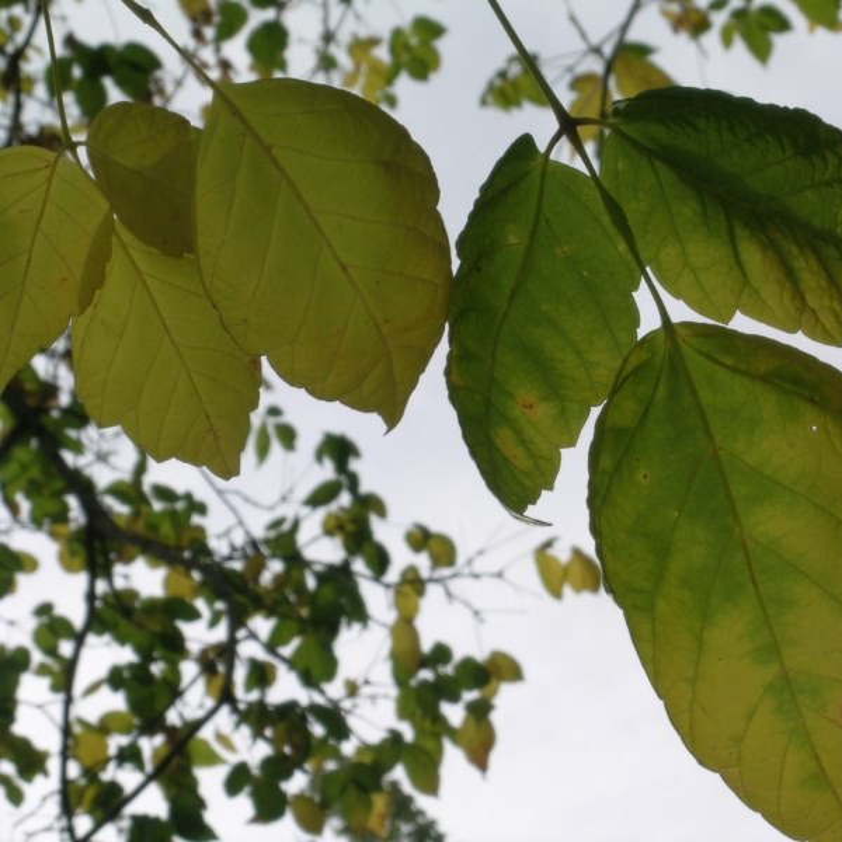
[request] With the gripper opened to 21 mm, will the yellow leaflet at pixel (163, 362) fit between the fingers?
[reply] Nope
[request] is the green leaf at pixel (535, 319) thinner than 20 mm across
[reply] Nope
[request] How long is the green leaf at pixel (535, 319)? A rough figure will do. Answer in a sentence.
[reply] That's around 72 mm.
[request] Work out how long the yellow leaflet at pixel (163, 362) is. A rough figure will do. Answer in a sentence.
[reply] My estimate is 62 mm.
